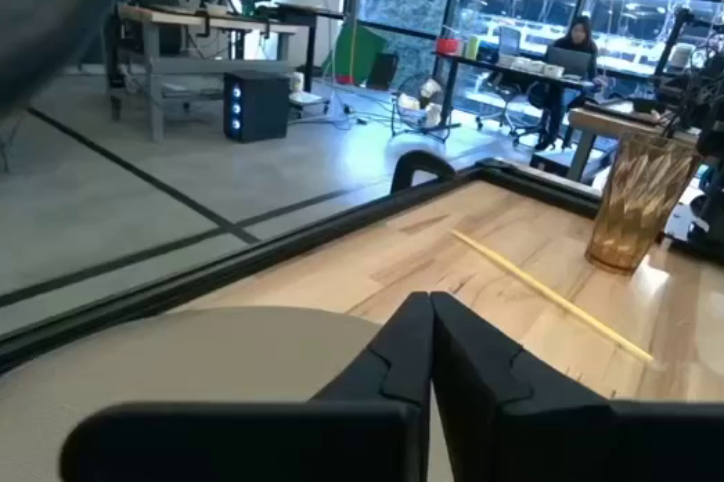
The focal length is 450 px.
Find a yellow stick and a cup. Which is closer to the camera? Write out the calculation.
Yellow stick: at (481, 248), depth ≈ 54.0 cm
Cup: at (656, 162), depth ≈ 48.1 cm
Comparison: 48.1 < 54.0
Closer to the camera: cup
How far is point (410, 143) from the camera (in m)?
4.099
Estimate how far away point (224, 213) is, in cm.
233.4
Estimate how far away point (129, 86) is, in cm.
322.7
